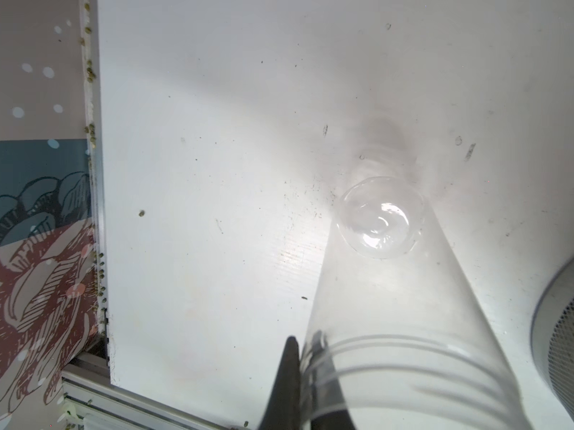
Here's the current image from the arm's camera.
Query: depth of pixel <485, 320>
Give it in cm.
Result: Approximately 19.0 cm.
Query: Compared with pixel <440, 71>, is pixel <78, 334> closer to the camera? Yes or no?
Result: No.
Query: How far apart are pixel <99, 254> and pixel <535, 14> in real space, point to point? Give it in cm.
Result: Approximately 45.4 cm.
Query: Say the depth of pixel <535, 14>. Give it in cm.
Result: Approximately 13.2 cm.
Query: Give the depth of pixel <99, 254> relative to the camera. Give it in cm.
Result: Approximately 32.0 cm.
Query: Need the farther of pixel <90, 272> and pixel <318, 409> from the camera.
Result: Pixel <90, 272>.
